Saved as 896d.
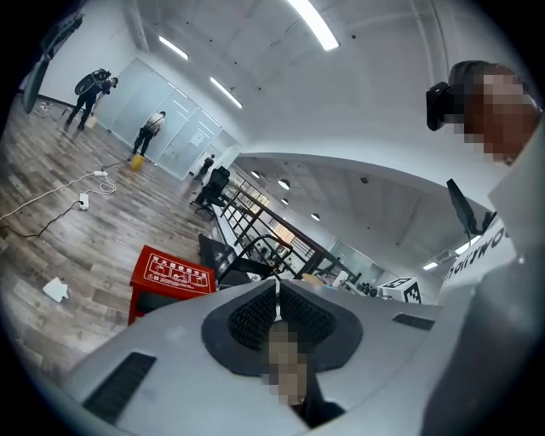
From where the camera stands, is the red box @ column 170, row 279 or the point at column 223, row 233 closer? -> the red box @ column 170, row 279
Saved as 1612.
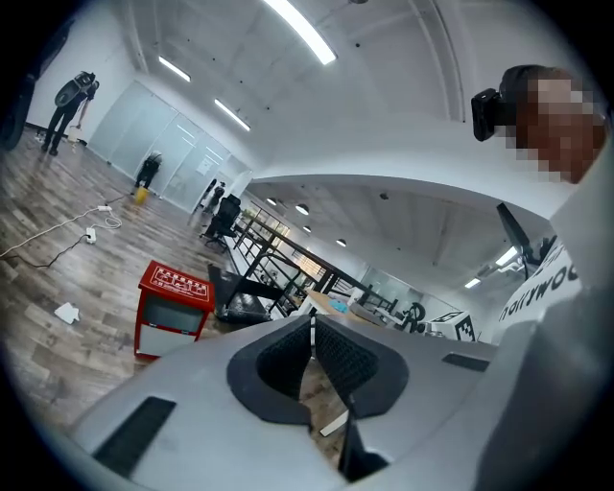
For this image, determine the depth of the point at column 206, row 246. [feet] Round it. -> 8 ft
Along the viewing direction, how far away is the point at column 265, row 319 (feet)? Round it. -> 5 ft
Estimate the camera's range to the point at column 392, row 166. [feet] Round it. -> 5 ft
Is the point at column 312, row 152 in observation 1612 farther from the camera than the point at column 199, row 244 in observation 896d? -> yes
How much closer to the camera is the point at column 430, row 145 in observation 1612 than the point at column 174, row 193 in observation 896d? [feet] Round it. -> 4 ft
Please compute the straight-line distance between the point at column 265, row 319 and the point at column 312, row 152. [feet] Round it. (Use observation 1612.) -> 10 ft
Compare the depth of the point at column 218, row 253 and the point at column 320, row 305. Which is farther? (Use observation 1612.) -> the point at column 218, row 253
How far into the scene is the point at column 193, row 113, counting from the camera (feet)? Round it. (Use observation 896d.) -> 10 ft
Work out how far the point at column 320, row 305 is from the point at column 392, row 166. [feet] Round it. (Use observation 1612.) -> 6 ft
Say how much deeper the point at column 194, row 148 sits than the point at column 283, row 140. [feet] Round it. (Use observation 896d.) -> 3 ft
